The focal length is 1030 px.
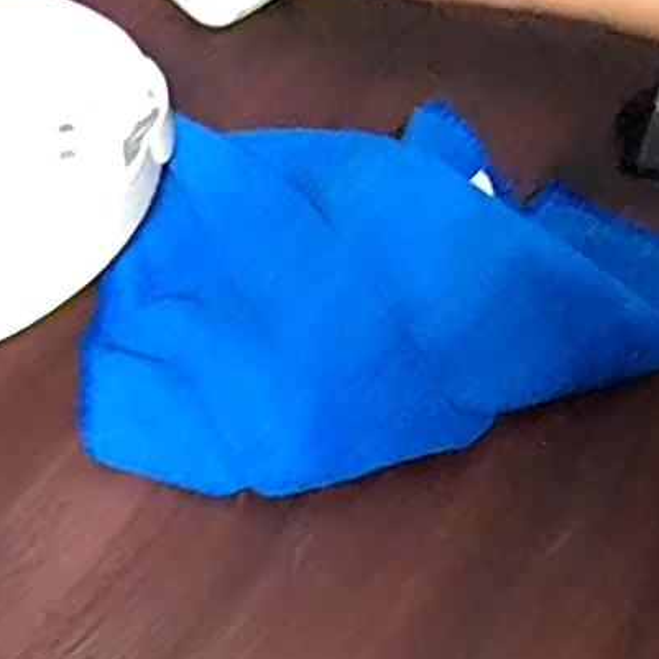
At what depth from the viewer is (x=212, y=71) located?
538mm

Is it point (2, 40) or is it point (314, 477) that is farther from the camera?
point (2, 40)

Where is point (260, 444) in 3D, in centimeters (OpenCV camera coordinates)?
(-2.5, 4.2, 38.0)

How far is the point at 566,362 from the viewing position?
393 mm

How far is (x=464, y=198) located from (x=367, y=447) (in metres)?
0.112

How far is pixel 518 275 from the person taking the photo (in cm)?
40.1

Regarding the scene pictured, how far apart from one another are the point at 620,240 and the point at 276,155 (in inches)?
5.92

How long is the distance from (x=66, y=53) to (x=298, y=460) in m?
0.207

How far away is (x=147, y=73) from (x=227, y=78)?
0.115m

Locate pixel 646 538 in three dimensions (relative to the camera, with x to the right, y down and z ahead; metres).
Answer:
(0.125, 0.082, 0.402)

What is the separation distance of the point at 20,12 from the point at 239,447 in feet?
0.743

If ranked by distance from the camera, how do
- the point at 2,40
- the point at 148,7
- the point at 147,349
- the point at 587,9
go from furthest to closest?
the point at 148,7, the point at 2,40, the point at 147,349, the point at 587,9

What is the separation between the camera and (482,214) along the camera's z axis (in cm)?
41.5

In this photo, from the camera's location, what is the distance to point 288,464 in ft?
1.245

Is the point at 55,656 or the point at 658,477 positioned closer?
the point at 55,656

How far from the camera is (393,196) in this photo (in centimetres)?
41.5

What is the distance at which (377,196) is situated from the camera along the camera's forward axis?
0.416 m

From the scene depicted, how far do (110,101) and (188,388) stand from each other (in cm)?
13.1

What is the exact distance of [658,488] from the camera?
0.411 metres

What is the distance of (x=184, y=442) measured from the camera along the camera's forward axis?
0.382 meters

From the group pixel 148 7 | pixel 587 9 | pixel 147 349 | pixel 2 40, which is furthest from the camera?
pixel 148 7

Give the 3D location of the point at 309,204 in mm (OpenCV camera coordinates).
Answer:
(-8, -51, 418)
